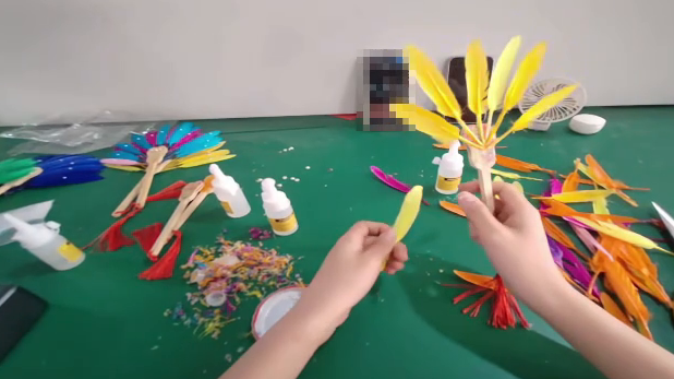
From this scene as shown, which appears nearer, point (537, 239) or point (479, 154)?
point (537, 239)

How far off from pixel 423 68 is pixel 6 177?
669mm

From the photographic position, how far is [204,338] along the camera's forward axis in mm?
328

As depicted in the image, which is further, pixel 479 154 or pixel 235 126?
pixel 235 126

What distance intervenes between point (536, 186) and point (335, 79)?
43.4cm

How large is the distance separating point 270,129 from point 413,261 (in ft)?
1.410

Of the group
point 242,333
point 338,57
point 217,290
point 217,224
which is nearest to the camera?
point 242,333

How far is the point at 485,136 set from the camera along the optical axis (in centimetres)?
28.2

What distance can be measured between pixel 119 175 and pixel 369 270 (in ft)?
1.617

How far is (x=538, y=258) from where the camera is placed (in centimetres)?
24.4

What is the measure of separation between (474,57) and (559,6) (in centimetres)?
55.5

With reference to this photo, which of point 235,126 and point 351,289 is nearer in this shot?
point 351,289

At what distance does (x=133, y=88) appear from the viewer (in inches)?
28.14

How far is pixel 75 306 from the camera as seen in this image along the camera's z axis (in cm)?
37.5

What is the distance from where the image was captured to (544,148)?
0.538 metres

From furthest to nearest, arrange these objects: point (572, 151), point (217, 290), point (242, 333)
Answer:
point (572, 151), point (217, 290), point (242, 333)

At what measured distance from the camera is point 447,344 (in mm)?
292

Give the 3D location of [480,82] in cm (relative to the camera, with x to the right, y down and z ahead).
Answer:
(11.6, -11.5, 27.0)

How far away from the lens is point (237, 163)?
22.79 inches

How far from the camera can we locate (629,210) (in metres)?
0.406

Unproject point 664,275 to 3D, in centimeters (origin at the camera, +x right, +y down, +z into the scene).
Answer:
(31.4, 10.8, 33.0)

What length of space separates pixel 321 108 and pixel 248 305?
0.472 metres

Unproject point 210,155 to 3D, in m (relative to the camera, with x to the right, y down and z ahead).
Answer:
(-0.210, -0.076, 0.593)
